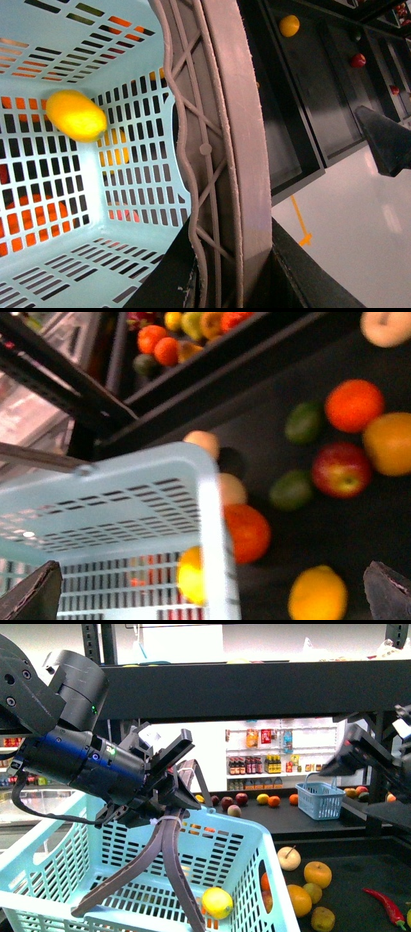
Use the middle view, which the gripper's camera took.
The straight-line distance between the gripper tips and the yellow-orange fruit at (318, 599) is 40.3 cm.
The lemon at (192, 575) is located 35.4 cm from the end effector's fingertips.
